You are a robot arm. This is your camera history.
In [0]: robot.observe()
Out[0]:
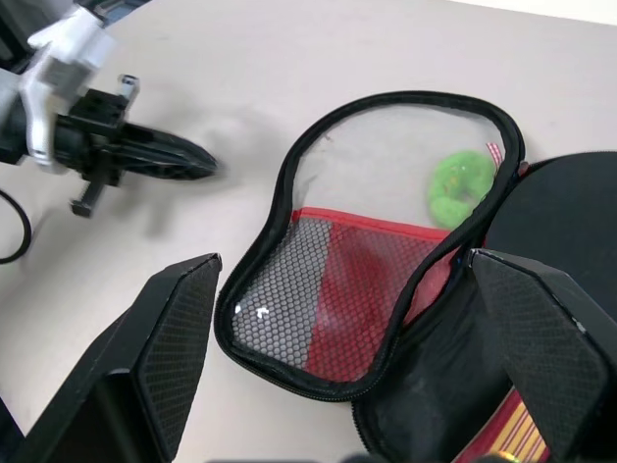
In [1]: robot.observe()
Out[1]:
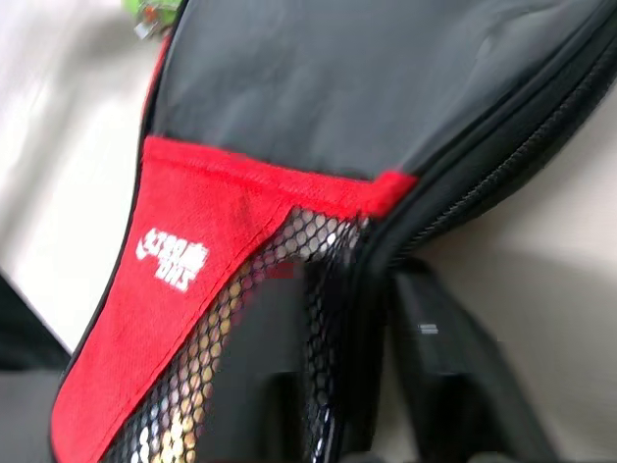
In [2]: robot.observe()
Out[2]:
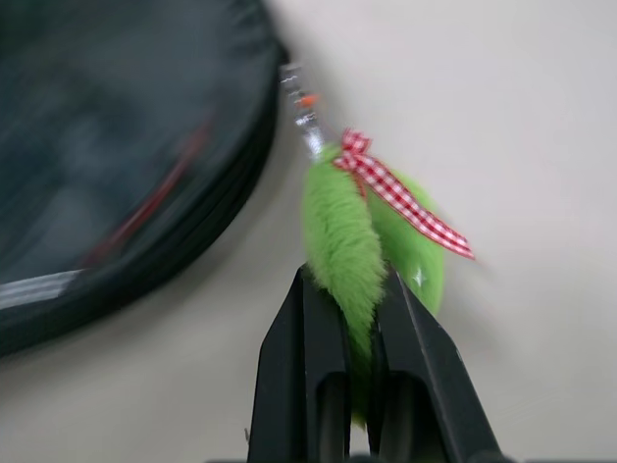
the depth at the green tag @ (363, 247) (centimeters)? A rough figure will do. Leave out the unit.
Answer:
7
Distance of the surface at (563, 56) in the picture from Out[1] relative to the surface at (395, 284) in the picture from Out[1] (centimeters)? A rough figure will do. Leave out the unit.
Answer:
6
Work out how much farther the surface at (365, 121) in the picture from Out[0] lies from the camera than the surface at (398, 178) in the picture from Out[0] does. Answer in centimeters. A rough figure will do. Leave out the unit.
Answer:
5
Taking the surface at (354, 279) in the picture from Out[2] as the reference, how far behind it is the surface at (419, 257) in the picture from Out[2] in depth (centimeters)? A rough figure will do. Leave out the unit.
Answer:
4
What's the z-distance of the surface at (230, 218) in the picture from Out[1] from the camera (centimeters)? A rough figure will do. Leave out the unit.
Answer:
12
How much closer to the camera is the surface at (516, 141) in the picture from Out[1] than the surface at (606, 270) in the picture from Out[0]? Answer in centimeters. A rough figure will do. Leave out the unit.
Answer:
14
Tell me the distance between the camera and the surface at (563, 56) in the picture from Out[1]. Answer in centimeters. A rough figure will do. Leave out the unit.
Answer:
8
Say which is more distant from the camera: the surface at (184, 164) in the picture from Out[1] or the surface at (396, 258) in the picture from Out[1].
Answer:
surface at (184, 164) in the picture from Out[1]
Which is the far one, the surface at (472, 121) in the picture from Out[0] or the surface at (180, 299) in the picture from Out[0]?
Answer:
surface at (472, 121) in the picture from Out[0]
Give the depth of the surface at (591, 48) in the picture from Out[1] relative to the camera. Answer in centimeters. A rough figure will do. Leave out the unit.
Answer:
8
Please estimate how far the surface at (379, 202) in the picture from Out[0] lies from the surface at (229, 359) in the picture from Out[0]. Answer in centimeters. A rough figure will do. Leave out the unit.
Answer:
16
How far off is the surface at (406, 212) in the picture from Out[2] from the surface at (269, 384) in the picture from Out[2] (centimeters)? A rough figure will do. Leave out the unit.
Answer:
7
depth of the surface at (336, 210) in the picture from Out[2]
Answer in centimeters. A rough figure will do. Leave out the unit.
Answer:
8
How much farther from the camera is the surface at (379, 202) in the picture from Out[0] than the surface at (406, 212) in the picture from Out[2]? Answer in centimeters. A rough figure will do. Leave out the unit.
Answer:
18
